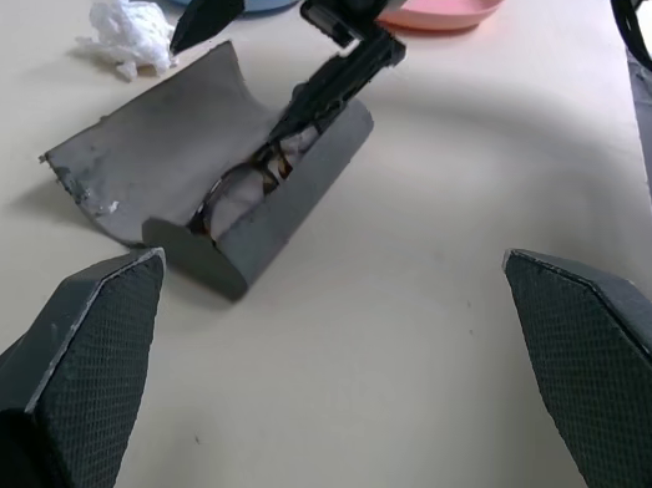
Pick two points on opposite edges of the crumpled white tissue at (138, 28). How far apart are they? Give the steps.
Real size: about 5.4 cm
Edge pixels: (115, 62), (156, 4)
Size in pixels = sqrt((156 - 115)^2 + (62 - 4)^2) = 71 px
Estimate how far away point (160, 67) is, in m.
0.357
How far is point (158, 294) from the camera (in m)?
0.101
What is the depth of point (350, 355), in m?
0.211
